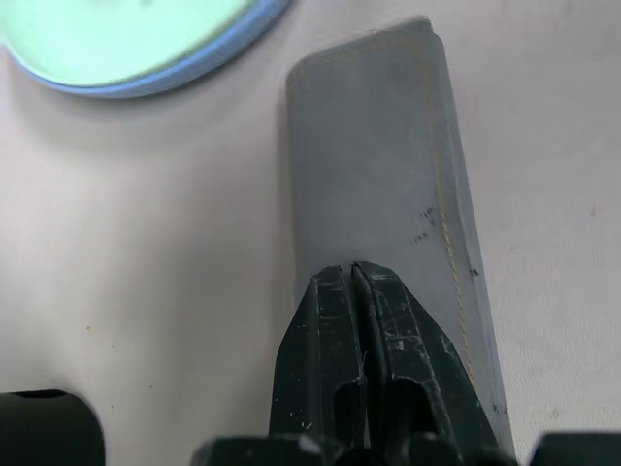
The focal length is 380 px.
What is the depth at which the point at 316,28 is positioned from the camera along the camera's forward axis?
0.16 m

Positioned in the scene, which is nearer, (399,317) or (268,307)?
(399,317)

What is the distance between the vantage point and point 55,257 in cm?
19.0

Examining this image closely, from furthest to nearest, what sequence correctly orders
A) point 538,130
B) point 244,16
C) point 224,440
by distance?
point 244,16, point 538,130, point 224,440

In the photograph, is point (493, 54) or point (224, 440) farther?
point (493, 54)

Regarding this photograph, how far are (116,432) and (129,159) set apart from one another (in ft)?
0.40

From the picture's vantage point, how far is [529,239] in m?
0.12

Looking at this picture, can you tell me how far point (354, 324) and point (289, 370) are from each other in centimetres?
1.5

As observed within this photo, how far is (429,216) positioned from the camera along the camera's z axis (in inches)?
4.14

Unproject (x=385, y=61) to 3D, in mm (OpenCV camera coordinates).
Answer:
(24, -55, 121)

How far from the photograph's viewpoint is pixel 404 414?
0.06 metres

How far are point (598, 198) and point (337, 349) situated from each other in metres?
0.10

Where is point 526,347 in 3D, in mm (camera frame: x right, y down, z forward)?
(62, 33, 110)

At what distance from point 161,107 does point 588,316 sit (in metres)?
0.19

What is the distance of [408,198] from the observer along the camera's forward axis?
10.7 cm

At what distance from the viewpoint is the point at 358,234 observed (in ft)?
0.36

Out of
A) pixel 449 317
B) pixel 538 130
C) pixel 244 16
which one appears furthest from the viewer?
pixel 244 16

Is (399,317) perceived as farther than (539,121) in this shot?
No

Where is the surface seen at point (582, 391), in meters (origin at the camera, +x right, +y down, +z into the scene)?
(0.077, 0.045, 0.108)

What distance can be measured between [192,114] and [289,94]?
5.8 cm

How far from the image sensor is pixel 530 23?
133mm

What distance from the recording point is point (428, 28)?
0.428 ft
